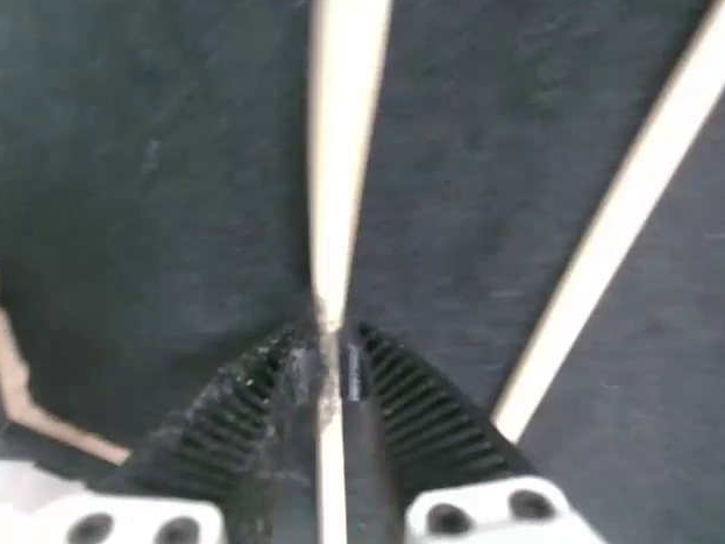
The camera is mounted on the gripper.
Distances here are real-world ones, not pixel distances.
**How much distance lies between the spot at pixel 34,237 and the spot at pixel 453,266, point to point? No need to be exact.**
About 0.10 m.

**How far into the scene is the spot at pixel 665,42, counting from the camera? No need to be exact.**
About 0.10 m.

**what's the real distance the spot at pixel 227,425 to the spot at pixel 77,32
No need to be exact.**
About 0.08 m.

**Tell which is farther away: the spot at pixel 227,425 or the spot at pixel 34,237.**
The spot at pixel 34,237.

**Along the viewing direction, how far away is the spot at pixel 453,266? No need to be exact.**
About 0.12 m.

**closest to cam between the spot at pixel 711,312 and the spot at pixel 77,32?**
The spot at pixel 77,32.

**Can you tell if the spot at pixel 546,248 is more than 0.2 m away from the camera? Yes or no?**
No.

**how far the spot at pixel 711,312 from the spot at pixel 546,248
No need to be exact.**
About 0.05 m.

